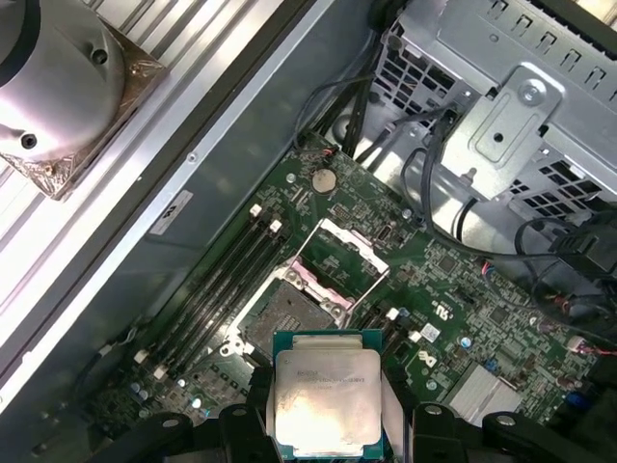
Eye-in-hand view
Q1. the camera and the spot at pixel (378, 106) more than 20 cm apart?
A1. Yes.

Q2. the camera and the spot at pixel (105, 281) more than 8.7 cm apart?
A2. Yes.

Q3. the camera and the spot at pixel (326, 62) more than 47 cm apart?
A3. No.

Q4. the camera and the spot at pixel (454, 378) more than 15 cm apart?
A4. Yes.

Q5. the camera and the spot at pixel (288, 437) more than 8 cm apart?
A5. Yes.

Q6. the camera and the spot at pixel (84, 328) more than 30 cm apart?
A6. No.

